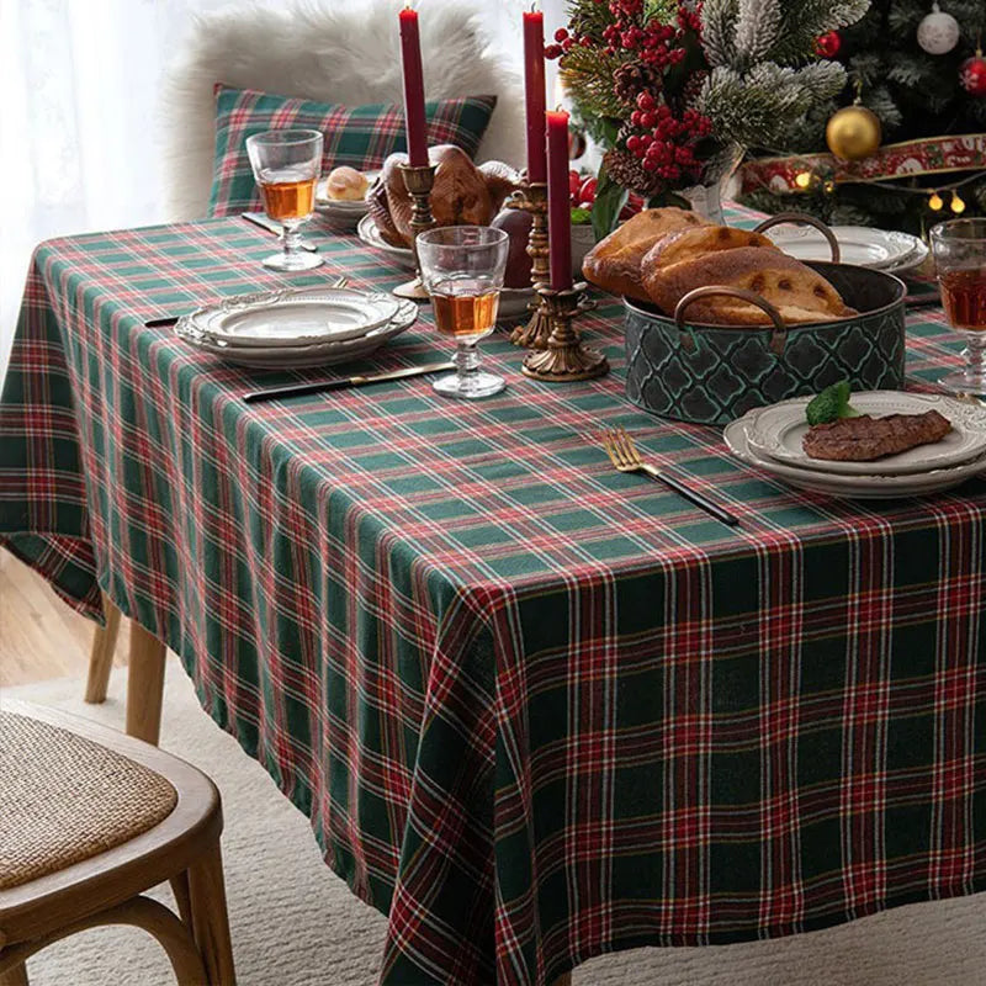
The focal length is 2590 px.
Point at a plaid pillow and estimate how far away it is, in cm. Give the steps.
Pixel: (340, 134)
Edges: (217, 149), (491, 112)
Size in the image = √((491 − 217)² + (149 − 112)²) = 276 px
Actual size ≈ 42.9 cm
Distance = focal length × actual size / size in the image = 2590 × 42.9 / 276 = 402.6 cm
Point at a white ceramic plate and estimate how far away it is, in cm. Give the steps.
Pixel: (301, 350)
Edges: (185, 340), (414, 321)
Size in the image = √((414 − 185)² + (340 − 321)²) = 230 px
Actual size ≈ 24.6 cm
Distance = focal length × actual size / size in the image = 2590 × 24.6 / 230 = 277.0 cm
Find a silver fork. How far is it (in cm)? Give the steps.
Pixel: (174, 319)
Edges: (144, 327), (346, 280)
Size in the image = √((346 − 144)² + (327 − 280)²) = 207 px
Actual size ≈ 23.8 cm
Distance = focal length × actual size / size in the image = 2590 × 23.8 / 207 = 297.8 cm
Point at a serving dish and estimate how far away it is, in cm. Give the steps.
Pixel: (767, 350)
Edges: (626, 375), (902, 325)
Size in the image = √((902 − 626)² + (375 − 325)²) = 280 px
Actual size ≈ 27.3 cm
Distance = focal length × actual size / size in the image = 2590 × 27.3 / 280 = 252.5 cm
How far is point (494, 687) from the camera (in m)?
2.215
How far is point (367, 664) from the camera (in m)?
2.381
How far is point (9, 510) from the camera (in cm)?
337.4
